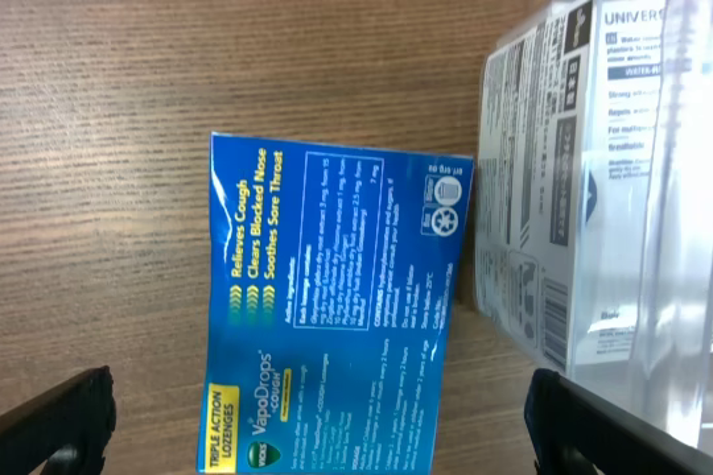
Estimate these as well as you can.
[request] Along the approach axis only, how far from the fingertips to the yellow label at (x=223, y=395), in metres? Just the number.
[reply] 0.028
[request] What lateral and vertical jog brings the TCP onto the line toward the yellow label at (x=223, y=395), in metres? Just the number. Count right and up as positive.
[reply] (-0.031, -0.031)
